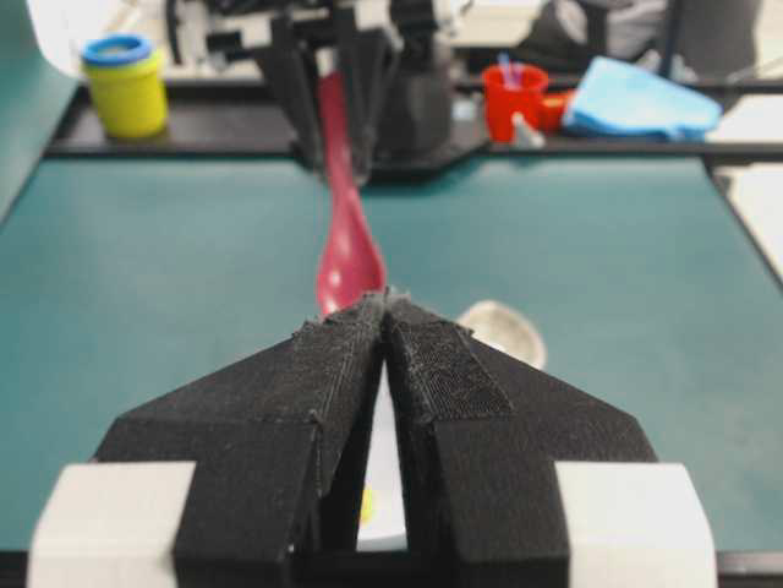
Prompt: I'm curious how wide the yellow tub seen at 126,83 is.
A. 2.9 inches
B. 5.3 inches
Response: A.

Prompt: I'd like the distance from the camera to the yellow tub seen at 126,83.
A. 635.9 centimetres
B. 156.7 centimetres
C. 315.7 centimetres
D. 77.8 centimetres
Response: D.

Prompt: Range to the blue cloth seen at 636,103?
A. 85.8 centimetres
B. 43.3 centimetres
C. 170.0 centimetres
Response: A.

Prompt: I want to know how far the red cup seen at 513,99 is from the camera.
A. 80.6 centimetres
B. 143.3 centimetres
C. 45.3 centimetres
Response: A.

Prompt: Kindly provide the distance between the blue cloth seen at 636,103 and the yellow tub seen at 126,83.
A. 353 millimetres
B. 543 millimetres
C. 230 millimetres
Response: B.

